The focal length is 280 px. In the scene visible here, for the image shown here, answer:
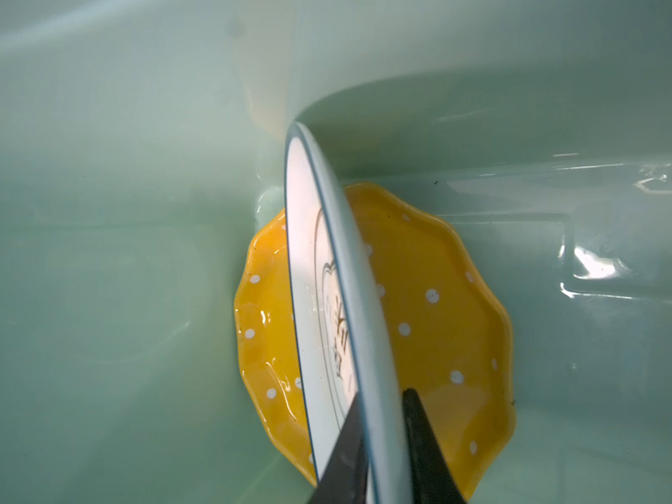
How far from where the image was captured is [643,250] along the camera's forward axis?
0.370 ft

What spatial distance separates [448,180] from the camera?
0.512 ft

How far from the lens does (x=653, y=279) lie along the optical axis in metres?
0.112

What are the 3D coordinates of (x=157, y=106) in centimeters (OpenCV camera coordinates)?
(-6.4, -5.0, 11.2)

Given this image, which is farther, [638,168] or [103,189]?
[103,189]

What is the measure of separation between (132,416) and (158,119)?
151 millimetres

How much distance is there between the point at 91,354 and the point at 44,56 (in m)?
0.135

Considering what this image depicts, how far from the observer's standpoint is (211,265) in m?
0.210

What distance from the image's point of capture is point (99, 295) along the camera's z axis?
0.168 meters

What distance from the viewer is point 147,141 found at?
14.1cm

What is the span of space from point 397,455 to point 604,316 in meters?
0.136

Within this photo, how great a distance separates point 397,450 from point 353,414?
18mm

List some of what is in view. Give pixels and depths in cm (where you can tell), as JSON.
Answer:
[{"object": "yellow dotted plate", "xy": [437, 328]}, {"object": "white dark-rimmed plate", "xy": [306, 262], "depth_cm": 16.3}]

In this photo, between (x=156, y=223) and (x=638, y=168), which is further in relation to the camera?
(x=156, y=223)

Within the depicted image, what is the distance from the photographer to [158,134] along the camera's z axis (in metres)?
0.136

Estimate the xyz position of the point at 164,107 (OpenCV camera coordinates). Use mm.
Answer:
(-62, -50, 114)

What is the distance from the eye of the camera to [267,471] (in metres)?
0.218

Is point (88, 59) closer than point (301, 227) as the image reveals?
Yes
